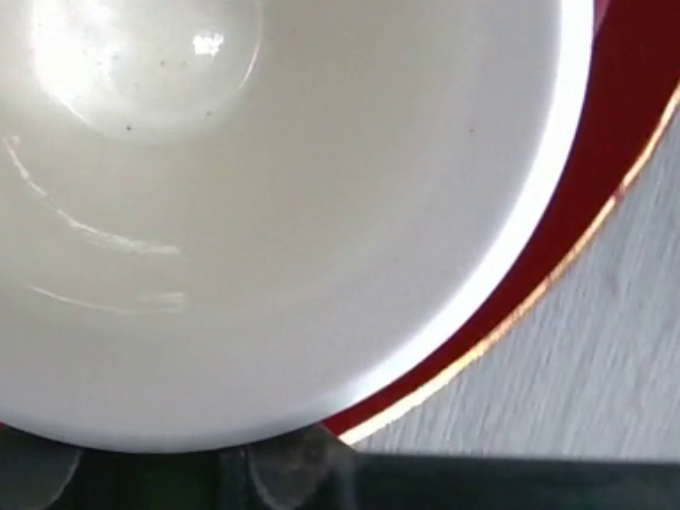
(1) Tell me the distance from the viewpoint to the cup at (162, 119). (in inches) Just the number.
Solution: 5.1
(2) Please determine whether point (634, 119) is closer to the camera than point (314, 450). (yes/no)
Solution: No
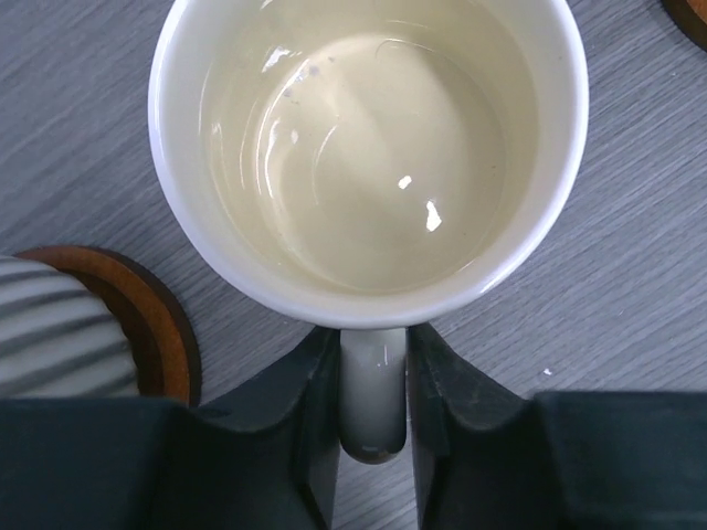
(3) Tell me the distance from the viewpoint to the cream mug at (368, 145). (in inches) Just the number.
Solution: 5.3
(4) Please determine whether the ribbed mug at (16, 325) is closer to the camera than the coaster at (156, 320). (yes/no)
Solution: Yes
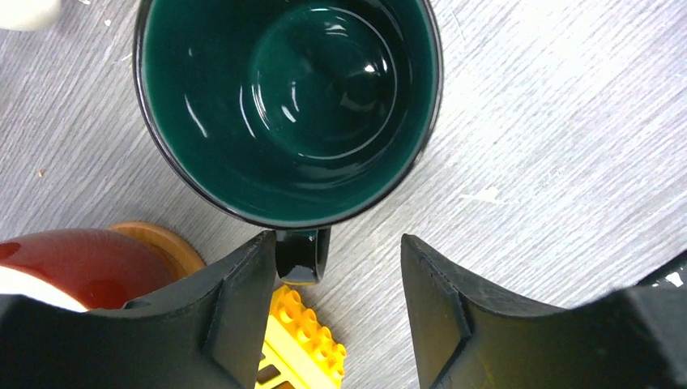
(5) Tell me the distance from the viewpoint to point (597, 68). (in inches) Just the number.
Solution: 6.7
(6) Please determine whether the yellow brick at (305, 344) is closer to the camera than the dark teal mug at (291, 105). (yes/no)
Solution: No
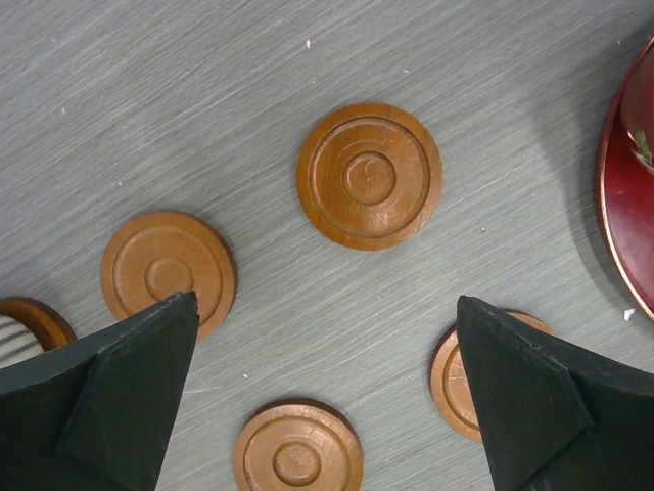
(7) Tell me the distance from the viewpoint to the coaster at (34, 317). (in inches) Just the number.
Solution: 14.3
